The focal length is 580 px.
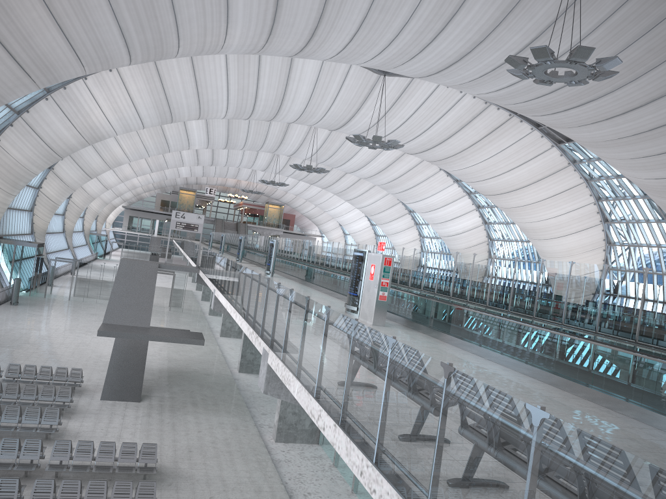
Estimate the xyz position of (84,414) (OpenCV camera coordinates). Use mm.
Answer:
(-8458, 5605, 19608)

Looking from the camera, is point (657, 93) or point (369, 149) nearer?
point (657, 93)

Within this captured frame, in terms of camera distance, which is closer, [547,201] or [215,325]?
[215,325]

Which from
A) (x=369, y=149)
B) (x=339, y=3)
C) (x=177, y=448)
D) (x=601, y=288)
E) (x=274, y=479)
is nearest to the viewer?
(x=601, y=288)

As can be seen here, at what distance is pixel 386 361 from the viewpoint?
15.8ft

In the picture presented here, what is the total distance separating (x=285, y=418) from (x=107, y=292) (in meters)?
30.6

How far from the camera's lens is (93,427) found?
60.6 feet

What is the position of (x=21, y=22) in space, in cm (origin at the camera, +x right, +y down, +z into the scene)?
(-1119, -815, 2069)

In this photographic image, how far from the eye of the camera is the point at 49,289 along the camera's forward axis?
154 feet

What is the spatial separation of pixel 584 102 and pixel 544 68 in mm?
11540

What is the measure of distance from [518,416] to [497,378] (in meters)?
6.89

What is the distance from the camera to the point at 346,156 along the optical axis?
63141mm

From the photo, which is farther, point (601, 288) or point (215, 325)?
point (215, 325)

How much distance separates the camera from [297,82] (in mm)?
40246

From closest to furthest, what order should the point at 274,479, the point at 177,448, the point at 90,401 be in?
the point at 274,479 → the point at 177,448 → the point at 90,401

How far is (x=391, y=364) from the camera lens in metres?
4.70

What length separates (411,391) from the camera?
4283 mm

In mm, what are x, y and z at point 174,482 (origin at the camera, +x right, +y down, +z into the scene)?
(-4209, 6197, 15329)

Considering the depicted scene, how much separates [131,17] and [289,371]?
63.6 feet

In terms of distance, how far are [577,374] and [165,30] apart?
21308 mm

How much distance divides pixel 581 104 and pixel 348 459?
30.0 m

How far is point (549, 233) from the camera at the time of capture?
51687 millimetres

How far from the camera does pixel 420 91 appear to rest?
41.2 meters
